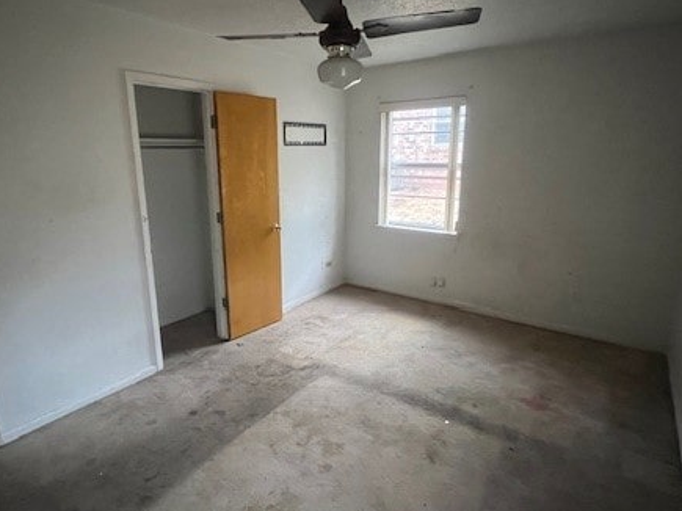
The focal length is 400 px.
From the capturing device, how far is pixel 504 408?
257cm

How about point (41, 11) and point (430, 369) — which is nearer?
point (41, 11)

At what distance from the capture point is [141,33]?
7.88ft

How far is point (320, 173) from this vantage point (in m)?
4.12

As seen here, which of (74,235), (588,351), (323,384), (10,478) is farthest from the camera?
(588,351)

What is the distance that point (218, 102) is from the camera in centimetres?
288

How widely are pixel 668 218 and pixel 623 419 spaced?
155cm

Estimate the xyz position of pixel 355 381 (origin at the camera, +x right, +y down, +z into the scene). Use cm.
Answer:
(9, 88, 281)

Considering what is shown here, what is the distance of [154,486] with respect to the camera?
1890 mm

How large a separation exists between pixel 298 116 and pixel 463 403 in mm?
2794

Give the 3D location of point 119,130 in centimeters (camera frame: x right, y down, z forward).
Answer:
(-141, -79, 241)

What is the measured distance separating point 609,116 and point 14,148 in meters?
3.95

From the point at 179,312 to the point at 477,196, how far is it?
10.00ft

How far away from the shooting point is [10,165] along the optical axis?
197cm

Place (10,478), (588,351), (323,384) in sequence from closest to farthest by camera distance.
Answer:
(10,478) < (323,384) < (588,351)

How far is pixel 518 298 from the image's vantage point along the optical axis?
149 inches

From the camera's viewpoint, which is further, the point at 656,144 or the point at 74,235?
the point at 656,144

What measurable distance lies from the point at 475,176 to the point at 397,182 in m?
0.85

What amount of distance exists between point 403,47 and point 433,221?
169cm

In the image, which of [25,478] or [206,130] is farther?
[206,130]

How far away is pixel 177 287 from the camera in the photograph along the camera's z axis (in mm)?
3697

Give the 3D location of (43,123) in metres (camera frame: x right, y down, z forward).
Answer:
(-1.65, -0.73, 2.06)

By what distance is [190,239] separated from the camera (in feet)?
12.1
